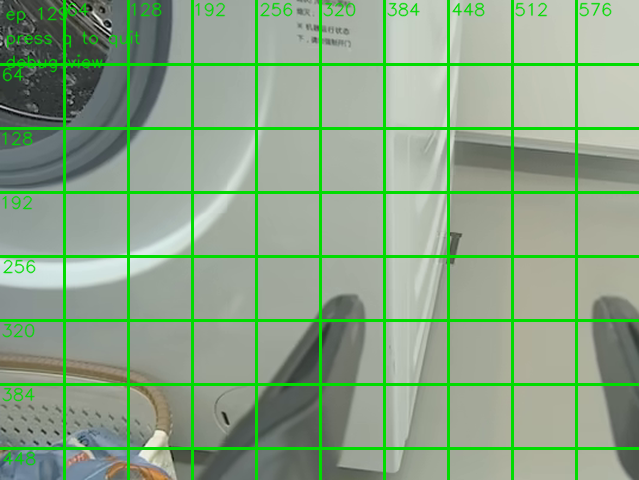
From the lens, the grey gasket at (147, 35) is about 37 cm away.
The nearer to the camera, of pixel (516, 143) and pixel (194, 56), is pixel (194, 56).
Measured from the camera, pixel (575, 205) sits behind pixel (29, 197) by 51 cm.
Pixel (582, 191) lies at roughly 101 cm from the camera.
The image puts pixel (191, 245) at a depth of 42 cm.
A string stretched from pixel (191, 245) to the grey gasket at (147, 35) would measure 13 cm.
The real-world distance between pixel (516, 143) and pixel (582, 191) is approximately 15 cm.
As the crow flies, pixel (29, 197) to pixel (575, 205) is 81 cm.
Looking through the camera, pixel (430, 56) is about 48 cm away.
